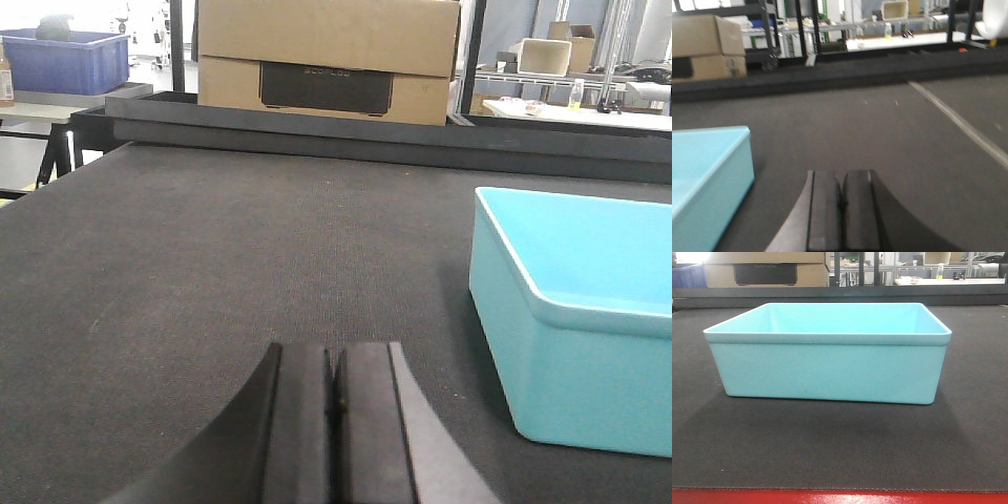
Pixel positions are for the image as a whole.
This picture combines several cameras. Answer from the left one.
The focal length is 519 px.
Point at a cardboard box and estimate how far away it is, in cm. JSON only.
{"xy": [326, 29], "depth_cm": 93.8}
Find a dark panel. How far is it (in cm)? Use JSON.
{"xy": [326, 87], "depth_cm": 98.4}
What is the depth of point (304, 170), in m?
0.896
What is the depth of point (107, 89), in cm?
151.3
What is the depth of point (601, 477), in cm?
30.7
